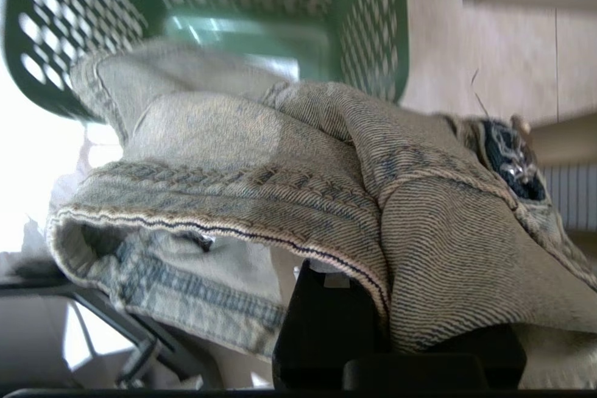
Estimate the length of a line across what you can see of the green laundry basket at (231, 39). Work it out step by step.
Actual size ≈ 37.1 cm
Edges: (3, 39), (407, 39)
Size in the image = 407 - 3 = 404 px
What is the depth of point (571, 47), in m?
0.775
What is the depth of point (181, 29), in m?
0.641
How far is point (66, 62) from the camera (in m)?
0.419
